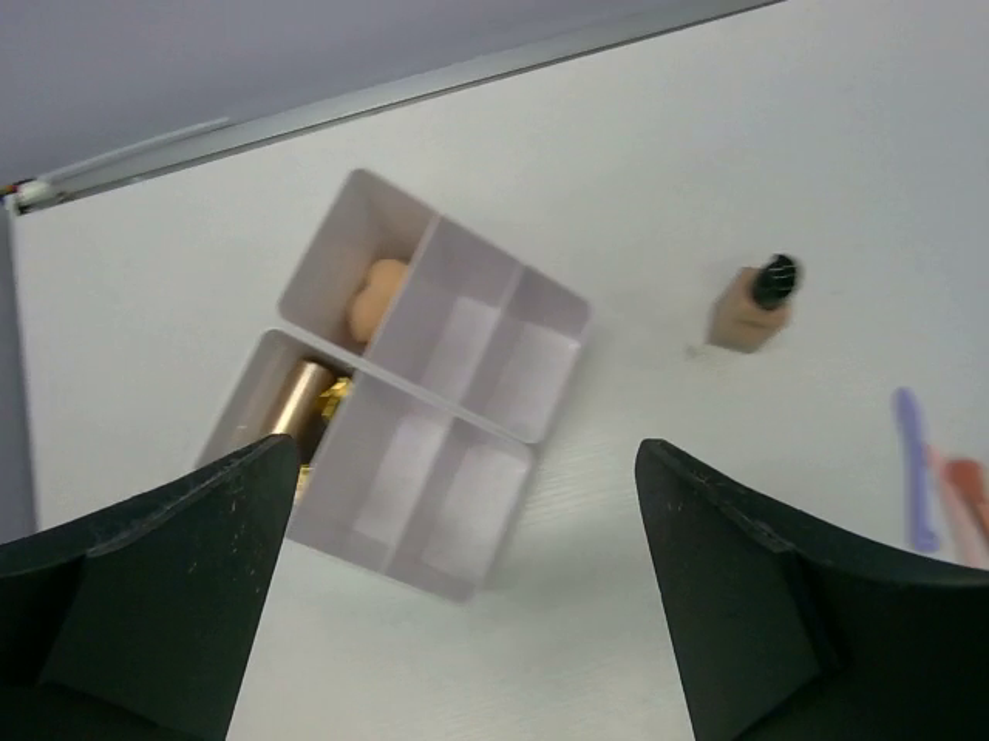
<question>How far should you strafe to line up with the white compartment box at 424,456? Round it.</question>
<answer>Left: 4 cm</answer>
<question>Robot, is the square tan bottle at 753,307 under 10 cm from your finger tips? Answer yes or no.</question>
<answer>No</answer>
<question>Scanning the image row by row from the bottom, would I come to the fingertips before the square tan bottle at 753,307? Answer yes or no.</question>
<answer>Yes</answer>
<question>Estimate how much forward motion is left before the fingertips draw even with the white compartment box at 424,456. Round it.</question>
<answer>14 cm</answer>
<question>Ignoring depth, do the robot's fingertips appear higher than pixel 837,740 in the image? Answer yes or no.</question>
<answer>Yes</answer>
